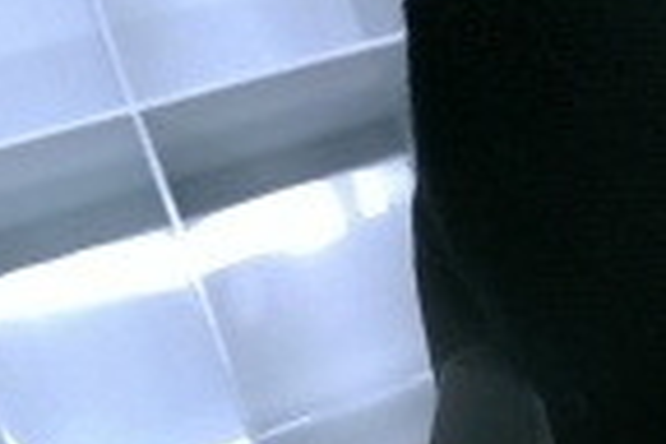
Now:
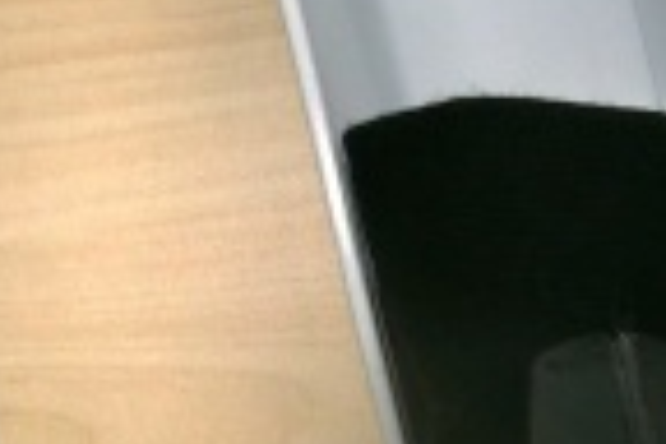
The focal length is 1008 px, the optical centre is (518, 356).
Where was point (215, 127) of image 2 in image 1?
out of view
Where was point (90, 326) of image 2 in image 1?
out of view
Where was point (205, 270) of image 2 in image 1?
out of view
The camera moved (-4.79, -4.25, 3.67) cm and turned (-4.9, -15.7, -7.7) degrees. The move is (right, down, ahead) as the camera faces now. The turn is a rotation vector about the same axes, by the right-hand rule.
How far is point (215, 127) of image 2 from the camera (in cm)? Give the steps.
Match in image 1: out of view, so can't triangulate
Depth by eye: about 21.2 cm
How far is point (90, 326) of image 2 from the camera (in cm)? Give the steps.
Match in image 1: out of view, so can't triangulate
Depth by eye: about 21.3 cm
